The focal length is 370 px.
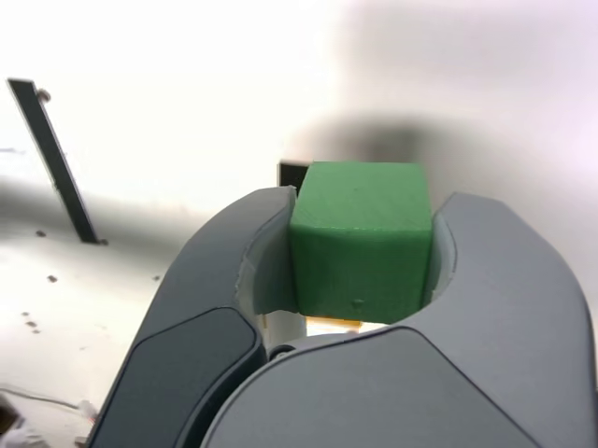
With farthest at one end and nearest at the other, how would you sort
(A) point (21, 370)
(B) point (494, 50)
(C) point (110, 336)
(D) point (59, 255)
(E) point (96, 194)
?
(A) point (21, 370) > (C) point (110, 336) > (D) point (59, 255) > (E) point (96, 194) > (B) point (494, 50)

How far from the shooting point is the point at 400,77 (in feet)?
0.686

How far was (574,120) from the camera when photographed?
0.684 feet

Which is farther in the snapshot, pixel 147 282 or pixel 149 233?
pixel 147 282

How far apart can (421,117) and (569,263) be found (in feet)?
0.544

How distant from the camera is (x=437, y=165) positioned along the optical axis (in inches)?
9.40

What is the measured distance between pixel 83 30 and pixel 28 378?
1.862ft

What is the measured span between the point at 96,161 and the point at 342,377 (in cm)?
28.6

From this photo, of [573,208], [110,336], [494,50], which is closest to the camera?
[494,50]

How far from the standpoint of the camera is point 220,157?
0.856ft

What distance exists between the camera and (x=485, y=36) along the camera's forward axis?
19.0 centimetres

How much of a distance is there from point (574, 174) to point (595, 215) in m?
0.040

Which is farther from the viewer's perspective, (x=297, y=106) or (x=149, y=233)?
(x=149, y=233)

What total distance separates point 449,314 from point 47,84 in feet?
0.955

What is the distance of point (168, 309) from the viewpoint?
0.249 feet

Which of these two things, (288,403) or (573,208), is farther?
(573,208)

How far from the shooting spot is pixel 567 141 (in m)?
0.216

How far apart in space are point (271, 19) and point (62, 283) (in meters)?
0.349

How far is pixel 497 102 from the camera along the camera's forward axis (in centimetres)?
20.9

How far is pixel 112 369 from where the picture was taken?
0.492 metres

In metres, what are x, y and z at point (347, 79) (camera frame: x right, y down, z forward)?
(0.030, -0.086, 0.215)

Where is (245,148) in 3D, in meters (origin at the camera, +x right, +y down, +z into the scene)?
(-0.035, -0.053, 0.253)

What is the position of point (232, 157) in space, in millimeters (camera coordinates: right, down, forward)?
(-45, -48, 259)
